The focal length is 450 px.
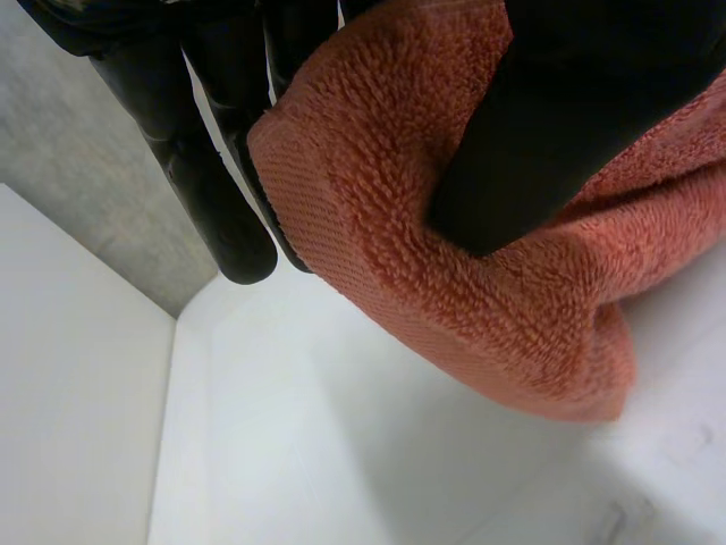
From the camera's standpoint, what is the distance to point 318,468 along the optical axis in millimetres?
269

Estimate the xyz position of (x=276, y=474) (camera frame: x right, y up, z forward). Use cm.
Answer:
(-5.7, -12.9, 28.9)

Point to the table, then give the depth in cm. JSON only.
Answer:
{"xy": [342, 455], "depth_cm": 26.3}

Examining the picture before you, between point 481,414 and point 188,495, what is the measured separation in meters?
0.241

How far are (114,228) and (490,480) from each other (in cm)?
59.0

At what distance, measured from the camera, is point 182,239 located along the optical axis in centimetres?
63.6

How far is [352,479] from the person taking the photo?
0.246m

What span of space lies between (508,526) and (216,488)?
0.731 ft

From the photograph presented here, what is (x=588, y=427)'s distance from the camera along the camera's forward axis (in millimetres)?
184

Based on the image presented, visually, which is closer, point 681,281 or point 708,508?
point 708,508

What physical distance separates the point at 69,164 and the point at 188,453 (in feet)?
1.353

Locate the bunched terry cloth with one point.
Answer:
(453, 260)

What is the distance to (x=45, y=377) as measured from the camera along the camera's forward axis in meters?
0.372

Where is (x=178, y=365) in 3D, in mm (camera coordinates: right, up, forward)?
(-221, -106, 528)

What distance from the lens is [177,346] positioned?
1.859 feet

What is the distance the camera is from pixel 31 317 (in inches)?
16.26

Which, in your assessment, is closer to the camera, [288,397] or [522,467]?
[522,467]

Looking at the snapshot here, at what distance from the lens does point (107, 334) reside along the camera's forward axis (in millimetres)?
488
